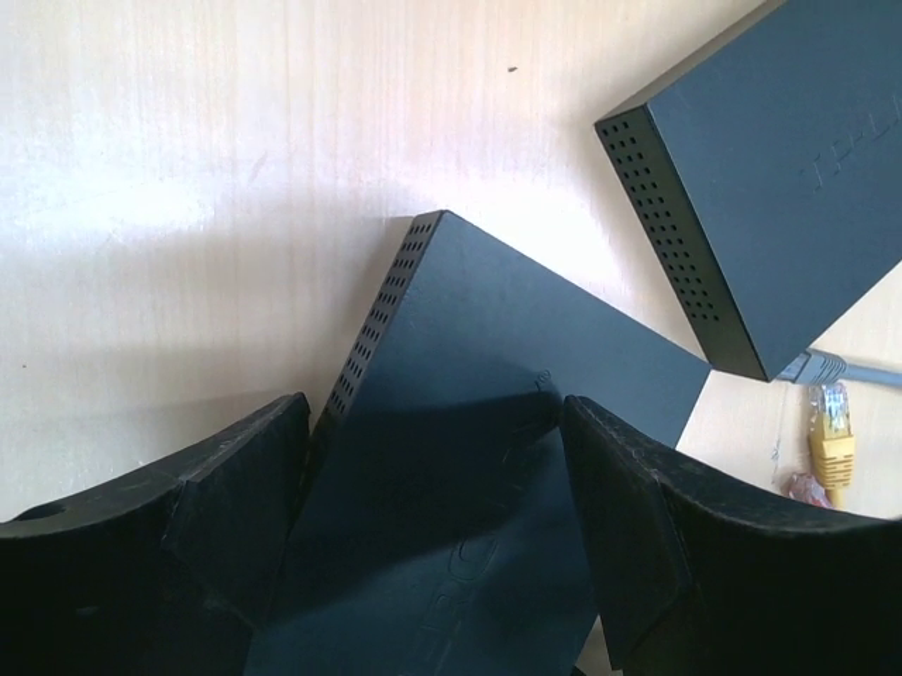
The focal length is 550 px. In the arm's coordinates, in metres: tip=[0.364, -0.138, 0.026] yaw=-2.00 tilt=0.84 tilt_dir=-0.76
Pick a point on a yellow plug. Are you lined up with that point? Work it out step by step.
Yellow plug: at (832, 440)
Where the gripper would land, going straight down: (433, 405)
Gap right in the image ≈ 0.169 m
Gap up in the image ≈ -0.029 m
Image right, in the arm's axes = (cos(yaw), sin(yaw)) = (cos(-2.00), sin(-2.00)) = (-0.416, -0.909)
Image up, in the arm's axes = (-sin(yaw), cos(yaw)) = (0.909, -0.416)
Move = gap right × image right + gap up × image up = 0.169 × (-0.416, -0.909) + (-0.029) × (0.909, -0.416) = (-0.097, -0.142) m
New position = tip + move = (0.364, -0.138) + (-0.097, -0.142) = (0.267, -0.280) m
Distance to move = √((-0.097)² + (-0.142)²) = 0.172 m
Lined up (within 0.02 m)? 0.172 ≥ 0.02, so no
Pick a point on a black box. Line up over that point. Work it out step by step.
Black box: at (756, 158)
Where the gripper would land, going straight down: (433, 405)
Gap right in the image ≈ 0.098 m
Gap up in the image ≈ 0.070 m
Image right, in the arm's axes = (cos(yaw), sin(yaw)) = (cos(-2.00), sin(-2.00)) = (-0.416, -0.909)
Image up, in the arm's axes = (-sin(yaw), cos(yaw)) = (0.909, -0.416)
Move = gap right × image right + gap up × image up = 0.098 × (-0.416, -0.909) + 0.070 × (0.909, -0.416) = (0.023, -0.118) m
New position = tip + move = (0.364, -0.138) + (0.023, -0.118) = (0.387, -0.256) m
Distance to move = √(0.023² + (-0.118)²) = 0.120 m
Lined up to begin with (within 0.02 m)? 0.120 ≥ 0.02, so no
